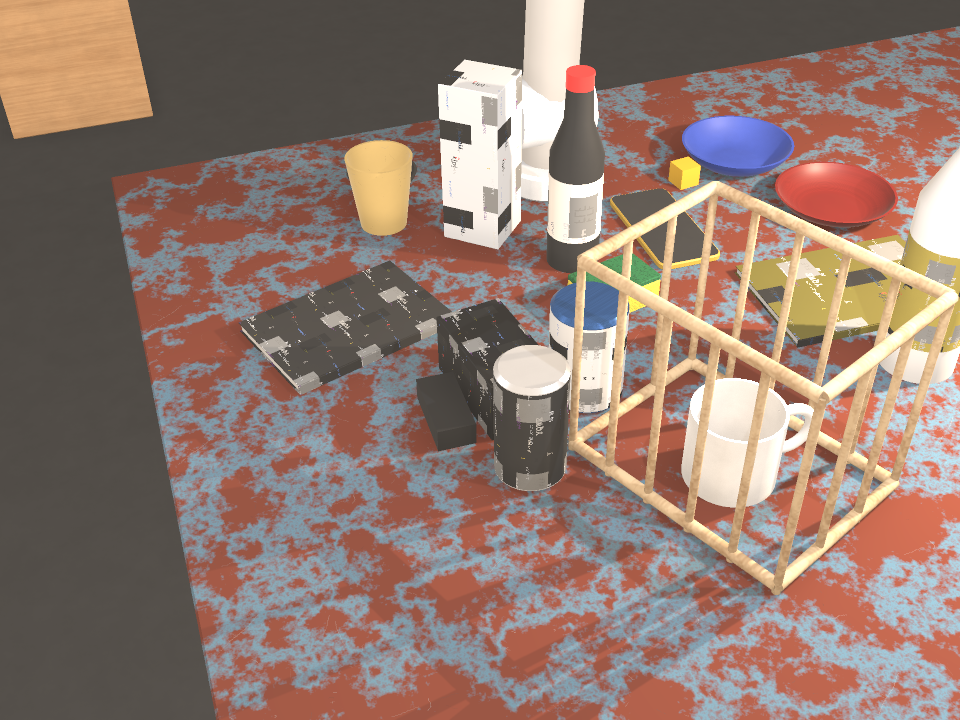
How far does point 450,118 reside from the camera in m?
1.22

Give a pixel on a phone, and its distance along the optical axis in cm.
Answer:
[655, 239], 129.5 cm

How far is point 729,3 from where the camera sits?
12.086ft

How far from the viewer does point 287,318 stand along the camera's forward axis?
1181 mm

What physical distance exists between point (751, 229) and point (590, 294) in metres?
0.16

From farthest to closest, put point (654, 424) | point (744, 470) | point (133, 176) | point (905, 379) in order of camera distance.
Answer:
point (133, 176) > point (905, 379) > point (654, 424) > point (744, 470)

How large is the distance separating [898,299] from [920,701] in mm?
408

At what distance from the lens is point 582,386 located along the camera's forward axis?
1.05 meters

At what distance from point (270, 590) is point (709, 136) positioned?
2.903 ft

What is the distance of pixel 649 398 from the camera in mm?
1091

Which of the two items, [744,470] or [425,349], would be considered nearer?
[744,470]

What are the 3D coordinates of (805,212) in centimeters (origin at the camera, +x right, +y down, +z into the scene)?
(39.5, -17.9, 134.4)

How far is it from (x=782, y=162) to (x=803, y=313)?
0.29 m

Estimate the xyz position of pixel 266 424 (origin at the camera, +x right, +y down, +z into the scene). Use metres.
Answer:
(-0.206, 0.062, 1.070)

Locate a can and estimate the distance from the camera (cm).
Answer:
(531, 417), 93.4 cm

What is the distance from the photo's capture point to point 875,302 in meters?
1.19

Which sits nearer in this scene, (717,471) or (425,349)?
(717,471)

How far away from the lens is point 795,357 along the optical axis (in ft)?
3.73

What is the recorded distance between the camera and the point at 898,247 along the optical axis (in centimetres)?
127.2
